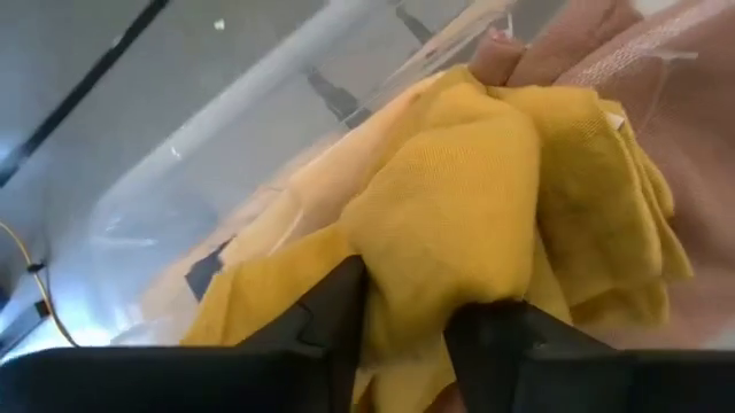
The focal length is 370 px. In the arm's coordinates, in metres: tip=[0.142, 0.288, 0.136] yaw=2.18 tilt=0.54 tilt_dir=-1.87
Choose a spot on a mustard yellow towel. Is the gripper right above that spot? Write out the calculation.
Mustard yellow towel: pixel (402, 291)
Where the gripper would land: (405, 275)
Gap right in the picture ~ 0.006 m
Gap up in the picture ~ -0.002 m
Picture right, in the arm's axes = (cos(yaw), sin(yaw)) = (cos(2.18), sin(2.18)) = (-0.572, 0.820)
Picture up, in the arm's axes = (-sin(yaw), cos(yaw)) = (-0.820, -0.572)
Move = gap right * picture right + gap up * picture up = 0.006 * (-0.572, 0.820) + (-0.002) * (-0.820, -0.572) = (-0.002, 0.006) m
Goal = tip + move = (0.142, 0.288) + (-0.002, 0.006) = (0.140, 0.294) m
Distance to move = sqrt((-0.002)**2 + 0.006**2) = 0.006 m
Lined up (within 0.02 m)? 0.006 < 0.02, so yes
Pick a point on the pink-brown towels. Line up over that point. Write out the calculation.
Pink-brown towels: pixel (643, 57)
Where the gripper would land: (405, 275)
Gap right in the picture ~ 0.070 m
Gap up in the picture ~ 0.065 m
Picture right, in the arm's axes = (cos(yaw), sin(yaw)) = (cos(2.18), sin(2.18)) = (-0.572, 0.820)
Picture up, in the arm's axes = (-sin(yaw), cos(yaw)) = (-0.820, -0.572)
Move = gap right * picture right + gap up * picture up = 0.070 * (-0.572, 0.820) + 0.065 * (-0.820, -0.572) = (-0.093, 0.020) m
Goal = tip + move = (0.142, 0.288) + (-0.093, 0.020) = (0.049, 0.308) m
Distance to move = sqrt((-0.093)**2 + 0.020**2) = 0.095 m
Lined up to begin with (within 0.02 m)? 0.095 >= 0.02, so no
